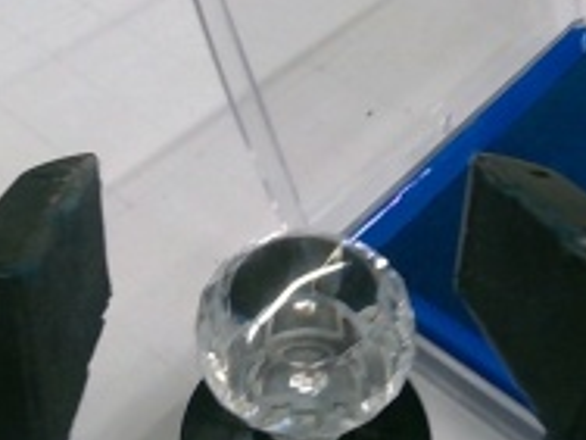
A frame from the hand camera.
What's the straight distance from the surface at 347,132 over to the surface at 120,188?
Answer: I get 76 mm.
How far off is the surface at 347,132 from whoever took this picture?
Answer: Roughly 225 mm.
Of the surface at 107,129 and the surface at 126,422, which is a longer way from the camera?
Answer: The surface at 107,129 sits farther back.
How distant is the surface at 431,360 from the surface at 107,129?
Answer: ~137 mm
